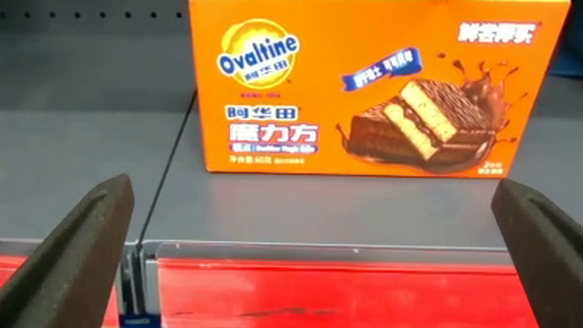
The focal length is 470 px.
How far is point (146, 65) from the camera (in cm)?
40.4
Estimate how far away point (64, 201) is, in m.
0.27
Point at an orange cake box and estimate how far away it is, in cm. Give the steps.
Position in the image: (369, 74)
Edges: (196, 71), (543, 77)
Size in the image = sqrt((543 - 196)^2 + (77 - 71)^2) = 347 px
True size: about 17.5 cm
Depth = focal length * true size / size in the image = 470 * 17.5 / 347 = 23.7 cm
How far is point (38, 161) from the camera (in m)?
0.29
